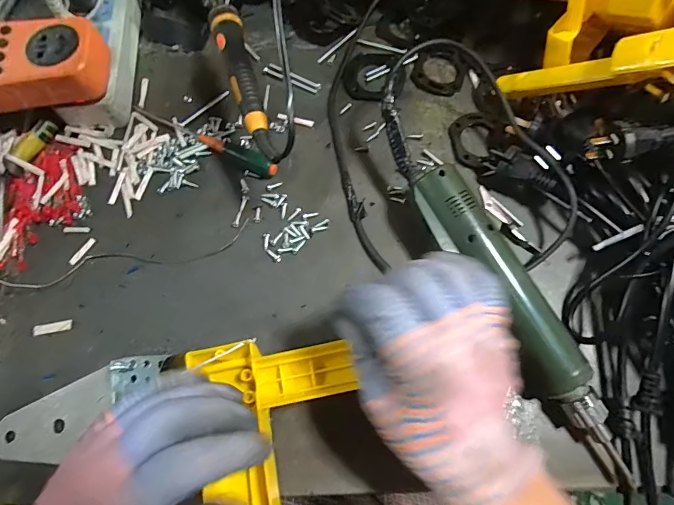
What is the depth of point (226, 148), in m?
0.349
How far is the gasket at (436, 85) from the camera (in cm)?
38.6
